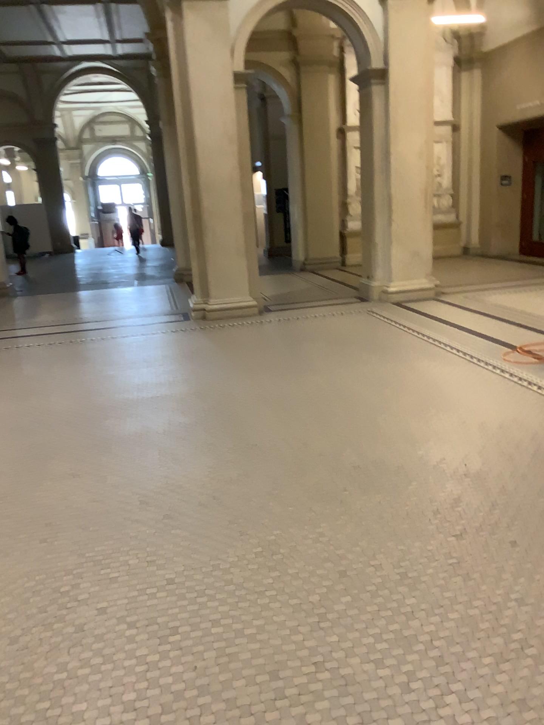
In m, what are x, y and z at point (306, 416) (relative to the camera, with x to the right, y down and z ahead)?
(0.26, 0.45, 4.40)

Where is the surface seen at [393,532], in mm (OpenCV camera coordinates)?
(575, 832, 2811)

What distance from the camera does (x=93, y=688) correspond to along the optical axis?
2004 millimetres

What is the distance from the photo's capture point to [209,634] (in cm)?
221

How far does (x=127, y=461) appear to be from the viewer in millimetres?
3777

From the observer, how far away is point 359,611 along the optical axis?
7.48ft

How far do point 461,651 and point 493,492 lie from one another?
1.21m

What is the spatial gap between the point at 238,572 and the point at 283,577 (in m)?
0.20

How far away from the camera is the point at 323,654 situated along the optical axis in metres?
2.08

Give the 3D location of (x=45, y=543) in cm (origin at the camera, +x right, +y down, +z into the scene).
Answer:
(-108, 91, 289)

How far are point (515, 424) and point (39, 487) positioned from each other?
3024 millimetres

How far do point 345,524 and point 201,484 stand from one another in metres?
0.92

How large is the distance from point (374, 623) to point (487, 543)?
755 mm

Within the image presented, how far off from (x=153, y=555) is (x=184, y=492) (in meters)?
0.61

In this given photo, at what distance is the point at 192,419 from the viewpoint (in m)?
4.46

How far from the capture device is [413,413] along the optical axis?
432 centimetres

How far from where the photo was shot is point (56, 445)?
411 centimetres

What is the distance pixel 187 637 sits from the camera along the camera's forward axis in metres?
2.20
